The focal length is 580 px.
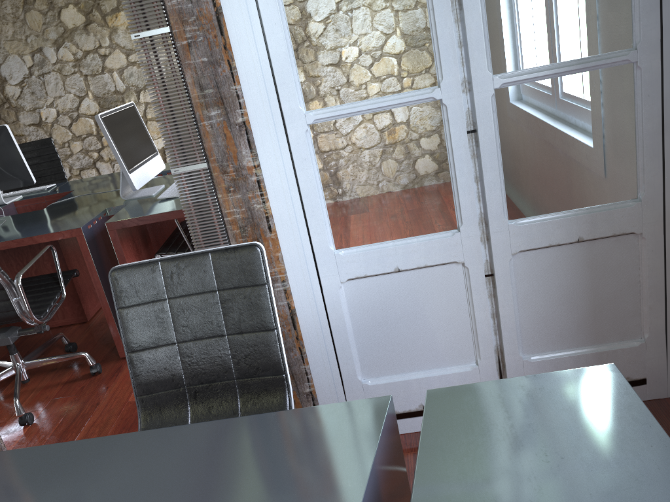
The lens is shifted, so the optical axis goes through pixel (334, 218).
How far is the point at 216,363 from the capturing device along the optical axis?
156 centimetres

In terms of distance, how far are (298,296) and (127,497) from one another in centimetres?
90

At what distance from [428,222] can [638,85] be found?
713 mm

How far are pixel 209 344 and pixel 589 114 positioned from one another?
1263mm

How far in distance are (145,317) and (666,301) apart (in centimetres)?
160

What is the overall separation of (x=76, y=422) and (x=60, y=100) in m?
3.04

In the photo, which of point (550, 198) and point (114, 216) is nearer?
point (550, 198)

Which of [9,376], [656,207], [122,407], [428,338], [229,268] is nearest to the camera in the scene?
[229,268]

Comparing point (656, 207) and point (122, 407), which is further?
point (122, 407)

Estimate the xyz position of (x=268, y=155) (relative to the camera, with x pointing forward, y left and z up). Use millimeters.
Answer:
(1749, 201, 192)

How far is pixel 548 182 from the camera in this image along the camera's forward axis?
5.78 feet

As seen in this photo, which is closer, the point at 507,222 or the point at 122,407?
the point at 507,222

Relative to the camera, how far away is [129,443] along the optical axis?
124 cm

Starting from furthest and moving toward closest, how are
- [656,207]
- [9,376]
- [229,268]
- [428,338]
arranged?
[9,376] → [428,338] → [656,207] → [229,268]

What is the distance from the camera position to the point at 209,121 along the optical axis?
1713 millimetres

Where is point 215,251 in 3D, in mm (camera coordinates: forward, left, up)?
(1527, 315, -88)

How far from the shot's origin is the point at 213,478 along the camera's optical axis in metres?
1.09

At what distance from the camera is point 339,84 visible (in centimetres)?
169

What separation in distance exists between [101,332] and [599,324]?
268cm

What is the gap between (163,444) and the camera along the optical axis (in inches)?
47.8

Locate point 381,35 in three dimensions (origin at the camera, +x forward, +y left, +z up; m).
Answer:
(1.64, -0.13, 0.52)

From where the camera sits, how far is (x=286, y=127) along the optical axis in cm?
172

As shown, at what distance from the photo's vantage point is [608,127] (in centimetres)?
170
